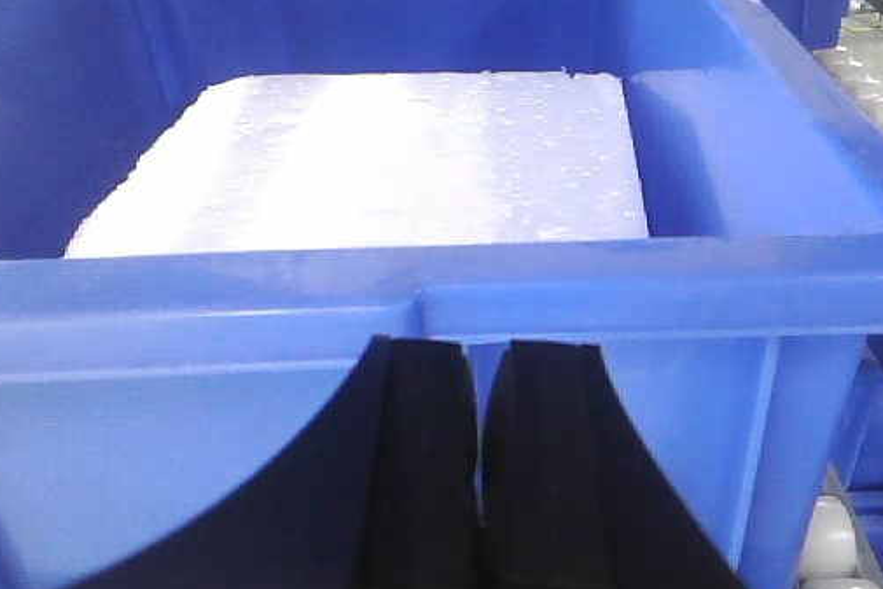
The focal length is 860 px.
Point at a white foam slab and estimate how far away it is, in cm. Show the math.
Position in the image: (362, 159)
Endpoints: (136, 167), (632, 151)
Size in the image = sqrt((632 - 136)^2 + (167 - 151)^2) = 496 px
Actual size ≈ 24.5 cm
Distance = focal length * actual size / size in the image = 860 * 24.5 / 496 = 42.5 cm
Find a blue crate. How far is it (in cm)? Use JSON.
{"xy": [102, 395], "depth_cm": 19.3}
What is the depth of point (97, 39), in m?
0.495
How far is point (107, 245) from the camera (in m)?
0.374
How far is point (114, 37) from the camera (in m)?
0.517
